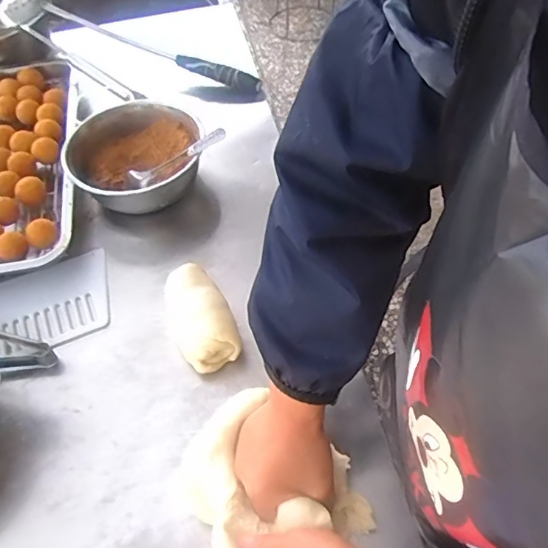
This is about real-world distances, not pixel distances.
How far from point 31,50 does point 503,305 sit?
92.5cm

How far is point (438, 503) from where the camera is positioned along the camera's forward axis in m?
0.280

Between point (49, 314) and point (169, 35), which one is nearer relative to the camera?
point (49, 314)

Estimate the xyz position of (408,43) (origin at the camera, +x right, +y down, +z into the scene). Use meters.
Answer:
(0.064, -0.110, 0.249)

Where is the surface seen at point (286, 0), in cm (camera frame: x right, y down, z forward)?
(6.6, -138.8, 263.7)

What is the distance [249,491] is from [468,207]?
0.304 metres

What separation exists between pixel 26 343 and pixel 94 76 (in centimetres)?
44.1

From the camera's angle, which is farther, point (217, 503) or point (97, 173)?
point (97, 173)

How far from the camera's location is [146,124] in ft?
2.486

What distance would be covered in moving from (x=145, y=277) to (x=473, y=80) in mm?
491

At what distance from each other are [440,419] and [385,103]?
0.541ft

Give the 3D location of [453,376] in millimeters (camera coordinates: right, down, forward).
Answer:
(80, 46, 234)

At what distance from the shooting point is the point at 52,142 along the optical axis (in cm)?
74.0

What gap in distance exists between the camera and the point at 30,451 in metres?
0.518

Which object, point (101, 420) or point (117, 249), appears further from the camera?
point (117, 249)

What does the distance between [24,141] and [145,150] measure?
188 mm

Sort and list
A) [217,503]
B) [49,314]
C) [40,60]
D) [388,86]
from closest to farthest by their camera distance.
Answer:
[388,86] → [217,503] → [49,314] → [40,60]

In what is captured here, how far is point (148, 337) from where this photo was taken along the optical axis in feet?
1.935

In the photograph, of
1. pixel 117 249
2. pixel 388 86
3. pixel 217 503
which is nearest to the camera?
pixel 388 86

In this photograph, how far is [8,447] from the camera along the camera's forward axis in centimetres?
52.7

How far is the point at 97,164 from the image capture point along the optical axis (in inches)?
28.27

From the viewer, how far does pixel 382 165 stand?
11.55 inches

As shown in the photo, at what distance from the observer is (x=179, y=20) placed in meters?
0.988
